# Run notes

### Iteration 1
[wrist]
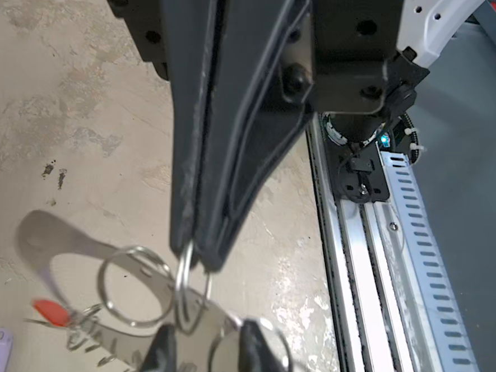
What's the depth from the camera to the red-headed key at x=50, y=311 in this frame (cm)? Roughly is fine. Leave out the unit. 34

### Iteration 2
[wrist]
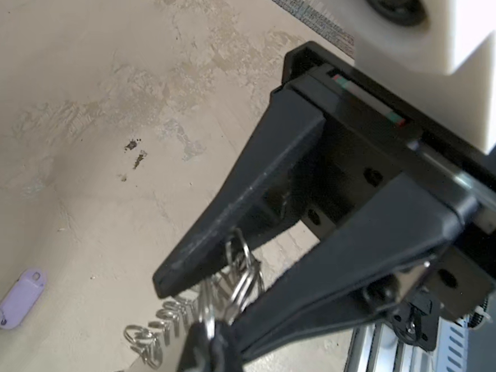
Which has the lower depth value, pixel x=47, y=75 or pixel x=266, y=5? pixel x=47, y=75
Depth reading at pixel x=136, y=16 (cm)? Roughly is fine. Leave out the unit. 48

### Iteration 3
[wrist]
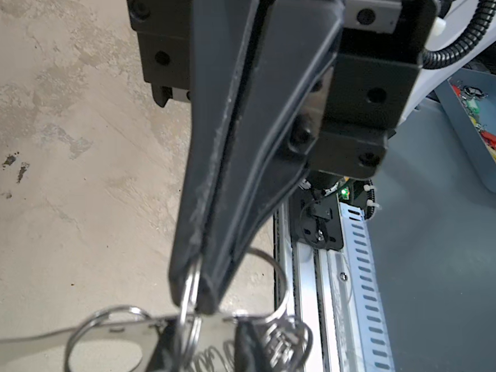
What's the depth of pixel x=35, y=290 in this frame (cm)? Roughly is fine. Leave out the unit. 33

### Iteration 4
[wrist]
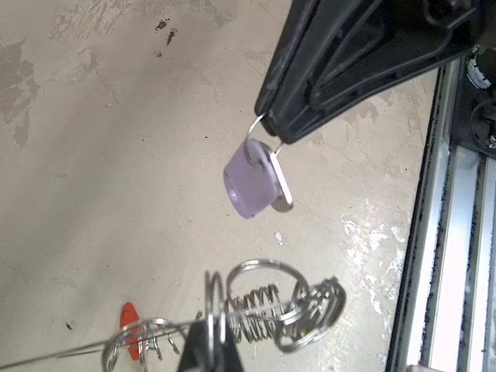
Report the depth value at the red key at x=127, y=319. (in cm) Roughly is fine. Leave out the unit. 31
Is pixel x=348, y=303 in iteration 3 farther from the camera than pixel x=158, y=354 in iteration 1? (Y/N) Y.

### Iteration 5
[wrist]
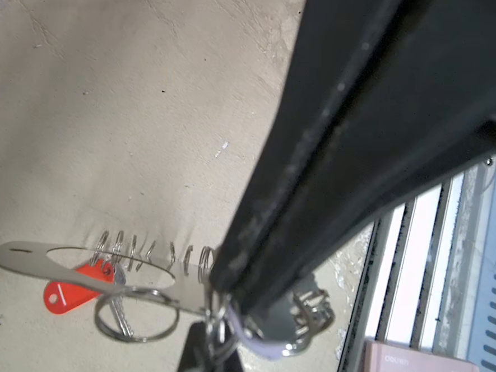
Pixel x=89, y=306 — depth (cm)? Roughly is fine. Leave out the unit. 27
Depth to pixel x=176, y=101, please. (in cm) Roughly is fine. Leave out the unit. 30
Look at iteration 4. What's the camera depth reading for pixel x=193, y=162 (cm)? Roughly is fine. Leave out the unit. 36
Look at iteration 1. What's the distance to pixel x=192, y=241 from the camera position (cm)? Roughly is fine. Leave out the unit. 10

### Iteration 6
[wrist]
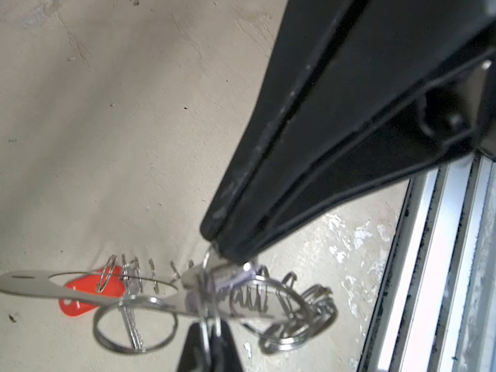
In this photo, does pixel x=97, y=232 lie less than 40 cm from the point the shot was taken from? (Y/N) Y.
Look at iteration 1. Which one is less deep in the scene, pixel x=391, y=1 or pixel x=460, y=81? pixel x=391, y=1
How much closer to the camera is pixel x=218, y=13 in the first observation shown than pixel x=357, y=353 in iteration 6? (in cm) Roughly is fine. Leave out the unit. 22
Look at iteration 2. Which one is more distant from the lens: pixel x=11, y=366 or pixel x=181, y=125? pixel x=181, y=125
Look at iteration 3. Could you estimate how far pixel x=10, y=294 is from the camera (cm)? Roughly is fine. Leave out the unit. 32
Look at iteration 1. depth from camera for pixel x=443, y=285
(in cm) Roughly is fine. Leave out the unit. 45
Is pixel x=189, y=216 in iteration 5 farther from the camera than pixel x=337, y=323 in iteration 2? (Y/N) Y.
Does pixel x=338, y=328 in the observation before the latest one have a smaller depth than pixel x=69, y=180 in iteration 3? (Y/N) Y.
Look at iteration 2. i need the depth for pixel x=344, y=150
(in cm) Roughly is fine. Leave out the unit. 14
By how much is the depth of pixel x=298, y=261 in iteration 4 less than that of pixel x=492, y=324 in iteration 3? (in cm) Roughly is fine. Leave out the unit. 19
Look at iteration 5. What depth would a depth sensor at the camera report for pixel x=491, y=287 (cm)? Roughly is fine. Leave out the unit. 36
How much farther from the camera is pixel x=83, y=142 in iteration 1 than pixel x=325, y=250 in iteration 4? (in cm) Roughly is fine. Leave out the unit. 6
